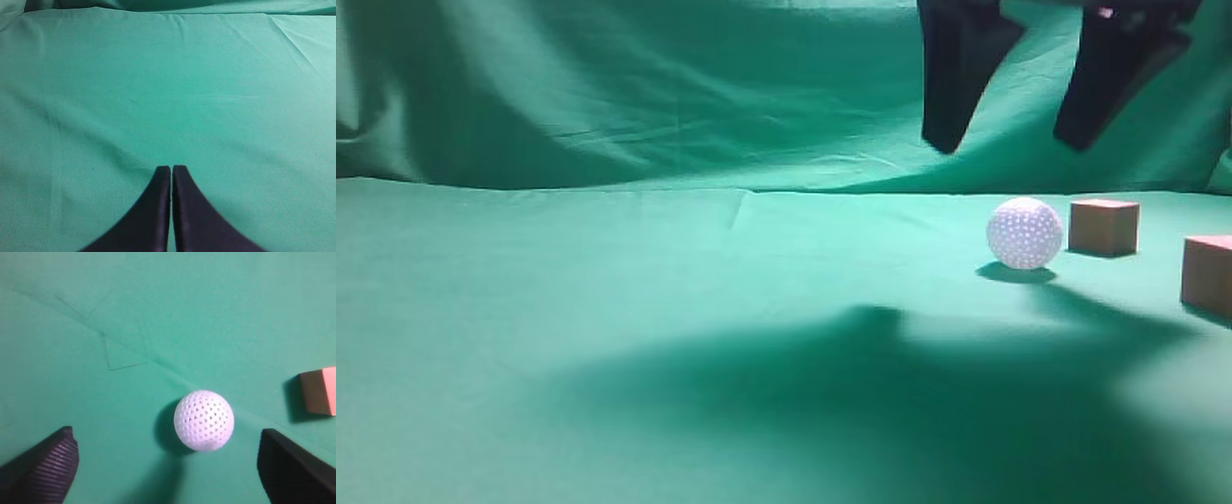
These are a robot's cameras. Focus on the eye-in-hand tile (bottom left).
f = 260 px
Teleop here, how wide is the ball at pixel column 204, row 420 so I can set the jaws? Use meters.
0.042m

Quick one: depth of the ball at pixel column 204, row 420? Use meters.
0.166m

